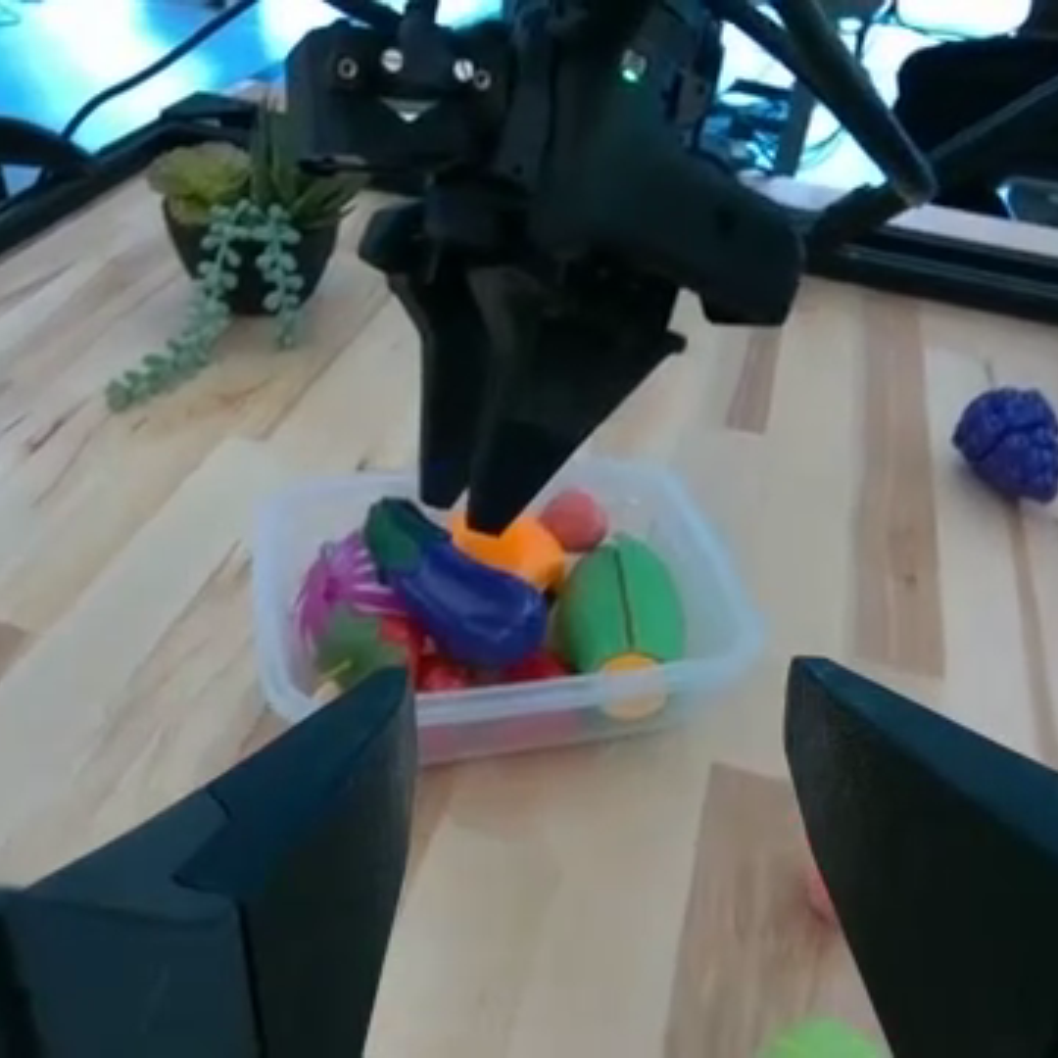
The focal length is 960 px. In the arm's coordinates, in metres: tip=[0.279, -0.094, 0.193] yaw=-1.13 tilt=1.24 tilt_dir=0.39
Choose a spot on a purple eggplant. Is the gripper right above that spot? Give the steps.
Purple eggplant: pixel (477, 606)
Where the gripper would land: below the image
Error right in the image ≈ -0.002 m
Error up in the image ≈ 0.164 m
Image right, in the arm's axes = (cos(yaw), sin(yaw)) = (cos(-1.13), sin(-1.13)) = (0.427, -0.904)
Image up, in the arm's axes = (-sin(yaw), cos(yaw)) = (0.904, 0.427)
Move = error right × image right + error up × image up = -0.002 × (0.427, -0.904) + 0.164 × (0.904, 0.427) = (0.147, 0.072) m
Target = tip + move = (0.279, -0.094) + (0.147, 0.072) = (0.426, -0.022) m
Distance to move = √(0.147² + 0.072²) = 0.164 m
Lined up (within 0.02 m)? 0.164 ≥ 0.02, so no
